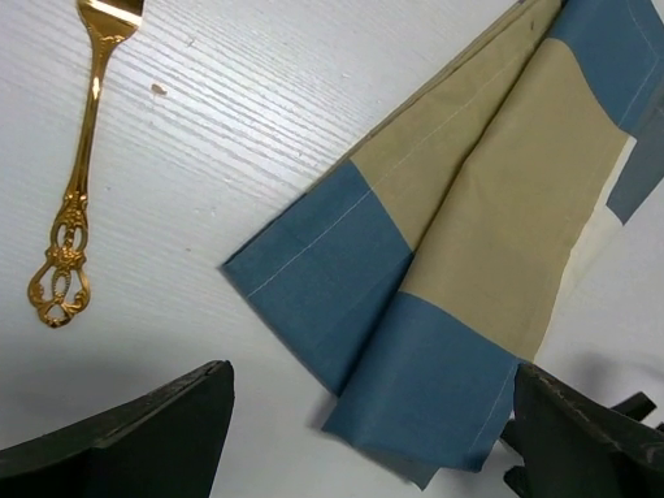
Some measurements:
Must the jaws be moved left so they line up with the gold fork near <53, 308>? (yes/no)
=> yes
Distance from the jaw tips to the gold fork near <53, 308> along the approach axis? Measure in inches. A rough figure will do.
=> 3 in
